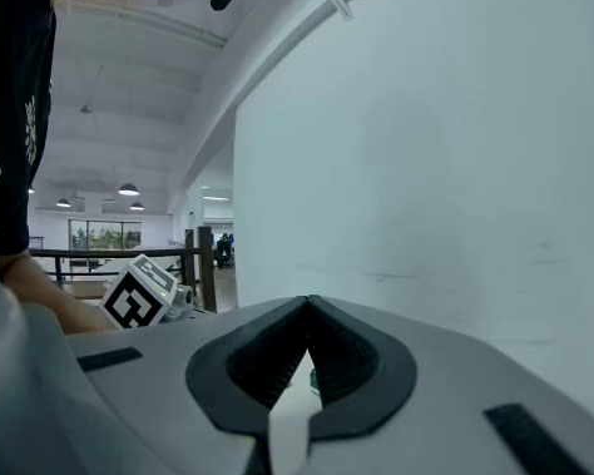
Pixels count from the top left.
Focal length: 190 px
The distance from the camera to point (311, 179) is 65 cm.
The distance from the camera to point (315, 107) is 60 cm.
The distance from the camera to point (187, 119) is 282 cm.
